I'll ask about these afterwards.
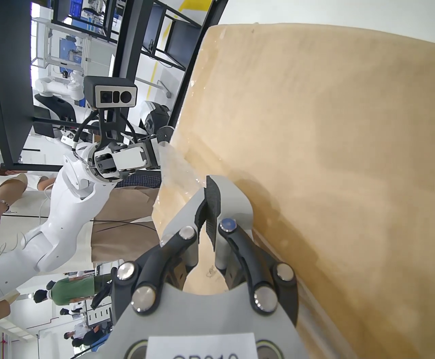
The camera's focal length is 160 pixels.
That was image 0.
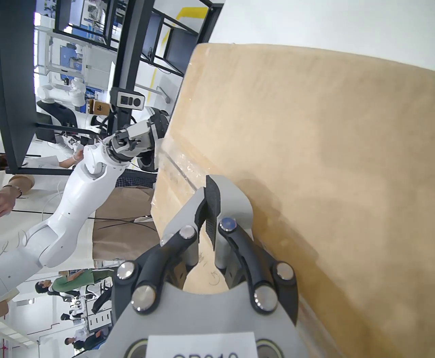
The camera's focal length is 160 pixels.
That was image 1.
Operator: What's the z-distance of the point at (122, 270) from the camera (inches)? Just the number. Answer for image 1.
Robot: 2.7
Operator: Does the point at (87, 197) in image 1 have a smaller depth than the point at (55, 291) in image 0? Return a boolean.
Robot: true
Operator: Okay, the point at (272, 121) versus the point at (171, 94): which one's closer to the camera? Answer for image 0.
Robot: point at (272, 121)
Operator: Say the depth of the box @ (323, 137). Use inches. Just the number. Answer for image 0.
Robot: 2.9
